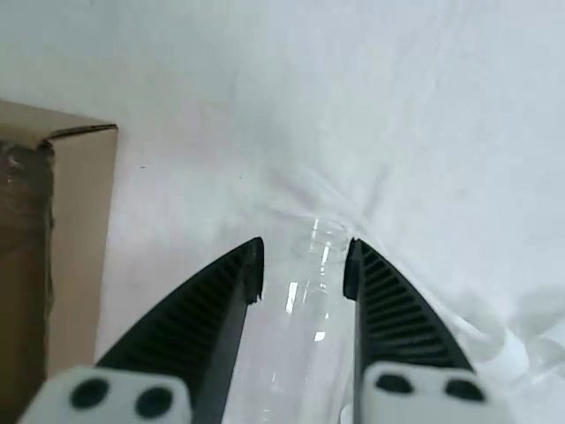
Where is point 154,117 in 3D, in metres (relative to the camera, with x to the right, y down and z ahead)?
(-0.053, -0.037, 0.156)

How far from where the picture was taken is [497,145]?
0.554ft

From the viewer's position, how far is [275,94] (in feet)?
0.517

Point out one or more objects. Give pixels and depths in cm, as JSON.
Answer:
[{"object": "loose bottle", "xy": [305, 309], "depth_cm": 17.7}]

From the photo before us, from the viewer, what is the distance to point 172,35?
150 millimetres

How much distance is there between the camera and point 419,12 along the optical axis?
0.512 feet

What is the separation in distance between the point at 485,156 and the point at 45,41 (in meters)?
0.179

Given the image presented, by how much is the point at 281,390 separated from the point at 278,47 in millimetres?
150

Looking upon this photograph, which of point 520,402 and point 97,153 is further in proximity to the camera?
point 520,402

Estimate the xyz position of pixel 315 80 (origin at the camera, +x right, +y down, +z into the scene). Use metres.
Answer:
(0.010, -0.052, 0.158)

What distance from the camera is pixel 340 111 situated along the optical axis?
0.527ft

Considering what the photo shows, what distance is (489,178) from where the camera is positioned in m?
0.171

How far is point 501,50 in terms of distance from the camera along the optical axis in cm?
16.1

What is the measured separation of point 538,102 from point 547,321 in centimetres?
10.1

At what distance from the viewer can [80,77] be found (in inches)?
5.90

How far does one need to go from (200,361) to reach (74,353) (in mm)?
87

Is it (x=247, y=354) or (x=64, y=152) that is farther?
(x=247, y=354)
